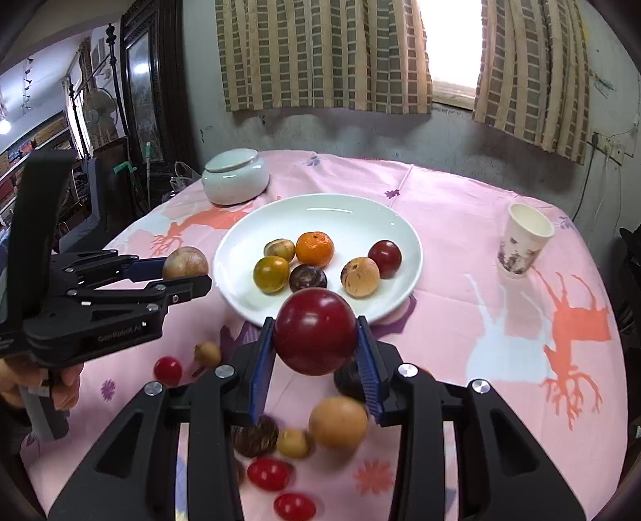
Camera distance of the spot at pixel x=339, y=331?
=> 3.9 inches
I want to know how far the dark red fruit located at x=315, y=331 is from the camera.
=> 3.8 inches
Give me the range from the camera to the spot at pixel x=257, y=306.
=> 10.3 inches
How far away does the spot at pixel x=404, y=312 sit from the point where this was shot?
=> 10.1 inches
The spot at pixel x=176, y=328 is less than 20 inches from camera, true?
=> yes
What is the distance between the camera and the spot at pixel x=343, y=305?
=> 4.3 inches
Calculate the distance from the spot at pixel x=404, y=312 to the dark red fruit located at x=315, y=331.
=> 7.3 inches
